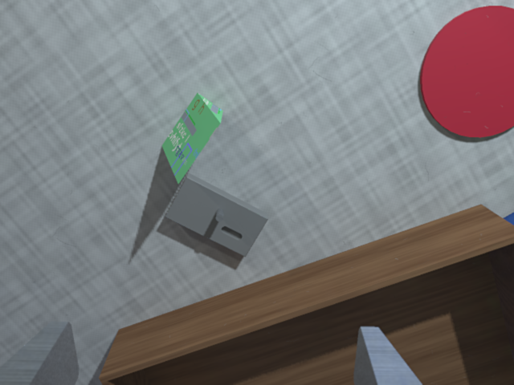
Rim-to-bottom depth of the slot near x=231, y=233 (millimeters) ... 3 mm
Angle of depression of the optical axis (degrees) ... 73°
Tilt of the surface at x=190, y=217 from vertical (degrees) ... 90°
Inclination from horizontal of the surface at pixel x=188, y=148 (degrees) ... 69°
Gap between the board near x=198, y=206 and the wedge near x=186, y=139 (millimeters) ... 8 mm
